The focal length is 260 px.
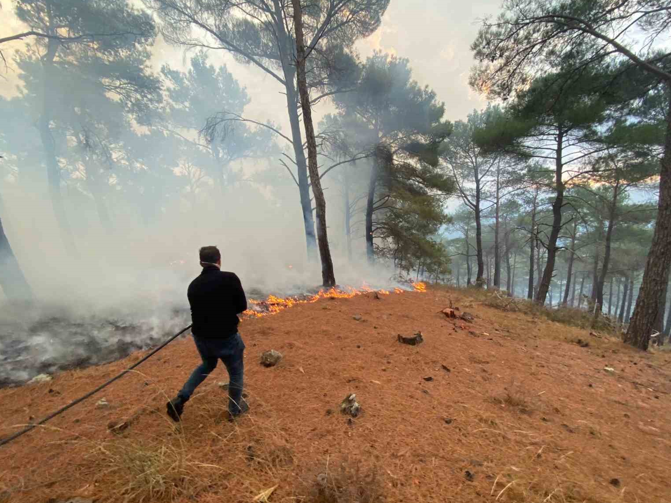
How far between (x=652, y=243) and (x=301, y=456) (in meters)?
8.62

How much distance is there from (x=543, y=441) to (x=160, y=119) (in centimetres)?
2338

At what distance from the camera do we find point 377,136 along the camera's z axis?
13.5 m

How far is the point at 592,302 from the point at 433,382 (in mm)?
12058

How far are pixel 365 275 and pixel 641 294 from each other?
8.97 m

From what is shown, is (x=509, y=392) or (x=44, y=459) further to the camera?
(x=509, y=392)

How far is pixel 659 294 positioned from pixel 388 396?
6961 mm

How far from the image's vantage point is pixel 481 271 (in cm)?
1545

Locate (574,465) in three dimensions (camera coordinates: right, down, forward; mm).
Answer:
(1993, 1783, 2199)

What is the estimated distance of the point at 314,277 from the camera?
10711mm

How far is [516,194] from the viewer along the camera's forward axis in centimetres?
1544

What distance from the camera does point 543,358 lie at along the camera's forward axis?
4821mm

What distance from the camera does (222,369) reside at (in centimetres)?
380

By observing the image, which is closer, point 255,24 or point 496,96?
point 496,96

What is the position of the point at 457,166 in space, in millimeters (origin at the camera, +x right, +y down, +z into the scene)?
(7425, -5208, 16098)

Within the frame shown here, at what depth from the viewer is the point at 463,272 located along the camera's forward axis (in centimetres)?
4930

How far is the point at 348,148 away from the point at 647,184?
1303 centimetres

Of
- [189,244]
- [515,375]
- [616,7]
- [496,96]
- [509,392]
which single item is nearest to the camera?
[509,392]

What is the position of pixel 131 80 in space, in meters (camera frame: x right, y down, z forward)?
(-9.14, -7.65, 11.78)

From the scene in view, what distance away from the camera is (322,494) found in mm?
1785

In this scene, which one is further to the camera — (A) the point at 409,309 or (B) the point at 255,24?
(B) the point at 255,24

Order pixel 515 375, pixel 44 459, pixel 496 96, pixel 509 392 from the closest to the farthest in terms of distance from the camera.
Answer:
pixel 44 459 < pixel 509 392 < pixel 515 375 < pixel 496 96

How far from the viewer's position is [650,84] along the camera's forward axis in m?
6.28
